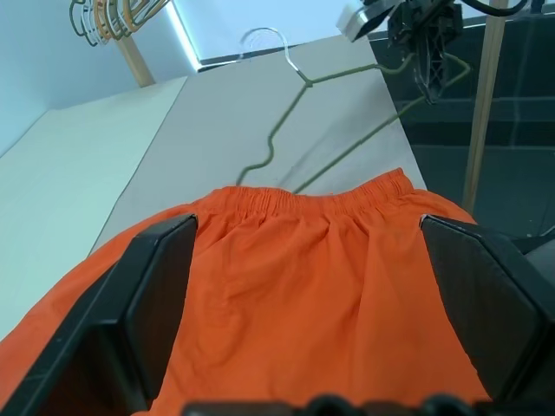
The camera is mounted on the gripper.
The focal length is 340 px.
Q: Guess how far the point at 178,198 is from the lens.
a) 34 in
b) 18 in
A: b
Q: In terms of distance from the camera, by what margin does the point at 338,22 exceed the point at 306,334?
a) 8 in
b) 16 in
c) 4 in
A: c
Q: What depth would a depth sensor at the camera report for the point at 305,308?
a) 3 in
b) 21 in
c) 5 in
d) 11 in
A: d
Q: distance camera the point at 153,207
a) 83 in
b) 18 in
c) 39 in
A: b
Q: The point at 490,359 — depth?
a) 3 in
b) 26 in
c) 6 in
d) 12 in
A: a
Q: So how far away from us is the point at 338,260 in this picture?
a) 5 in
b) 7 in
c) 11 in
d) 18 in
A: c
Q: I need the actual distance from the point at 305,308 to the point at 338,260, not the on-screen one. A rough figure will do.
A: 2 in
